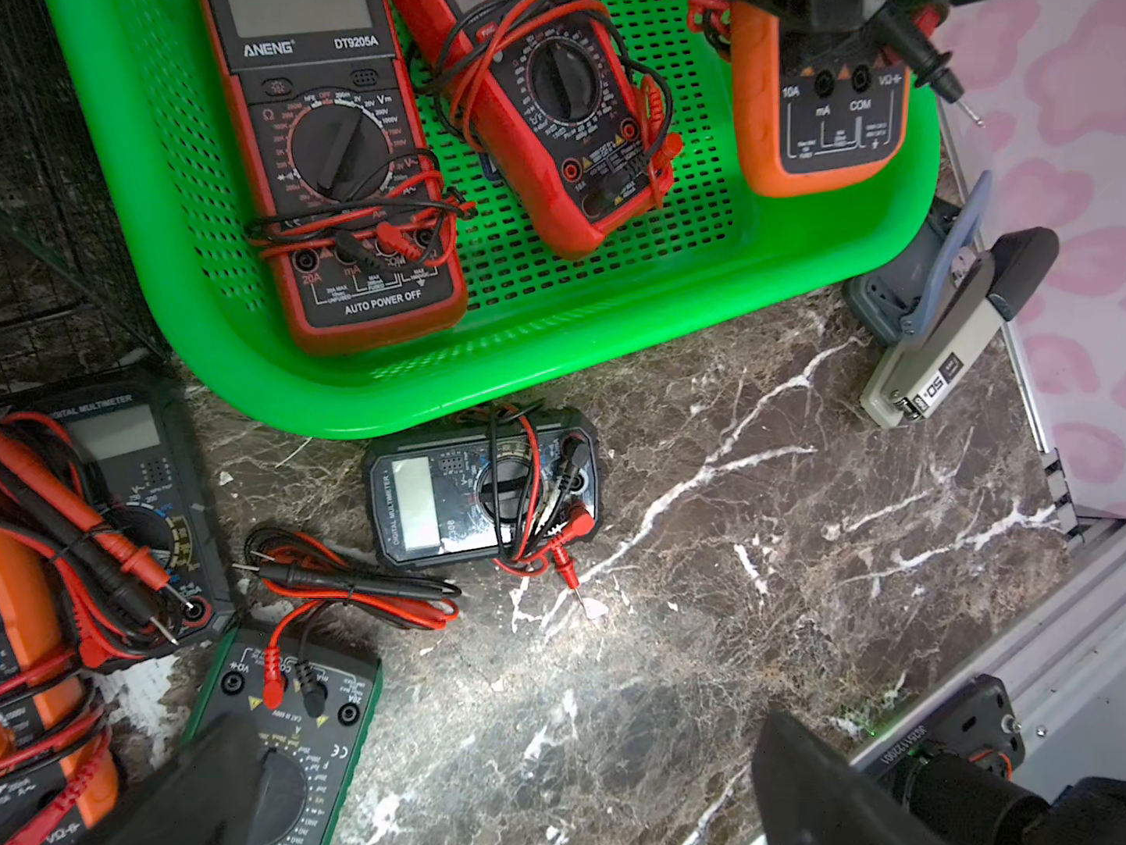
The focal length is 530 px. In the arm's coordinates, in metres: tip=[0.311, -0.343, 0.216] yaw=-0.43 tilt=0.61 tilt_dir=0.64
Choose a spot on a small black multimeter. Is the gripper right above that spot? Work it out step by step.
Small black multimeter: pixel (431, 468)
Spot straight below the gripper: (393, 574)
Gap right in the picture ≈ 0.016 m
Gap up in the picture ≈ 0.050 m
Picture right, in the arm's axes = (cos(yaw), sin(yaw)) = (cos(-0.43), sin(-0.43)) = (0.909, -0.417)
Picture up, in the arm's axes = (-sin(yaw), cos(yaw)) = (0.417, 0.909)
Move = gap right × picture right + gap up × picture up = 0.016 × (0.909, -0.417) + 0.050 × (0.417, 0.909) = (0.035, 0.039) m
Target = tip + move = (0.311, -0.343) + (0.035, 0.039) = (0.346, -0.304) m
Distance to move = √(0.035² + 0.039²) = 0.052 m
Lined up (within 0.02 m)? 0.052 ≥ 0.02, so no
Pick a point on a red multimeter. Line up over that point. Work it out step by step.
Red multimeter: pixel (525, 48)
Spot straight below the gripper: (393, 574)
Gap right in the picture ≈ 0.055 m
Gap up in the picture ≈ 0.239 m
Picture right, in the arm's axes = (cos(yaw), sin(yaw)) = (cos(-0.43), sin(-0.43)) = (0.909, -0.417)
Picture up, in the arm's axes = (-sin(yaw), cos(yaw)) = (0.417, 0.909)
Move = gap right × picture right + gap up × picture up = 0.055 × (0.909, -0.417) + 0.239 × (0.417, 0.909) = (0.150, 0.194) m
Target = tip + move = (0.311, -0.343) + (0.150, 0.194) = (0.461, -0.149) m
Distance to move = √(0.150² + 0.194²) = 0.245 m
Lined up before moving (within 0.02 m)? 0.245 ≥ 0.02, so no
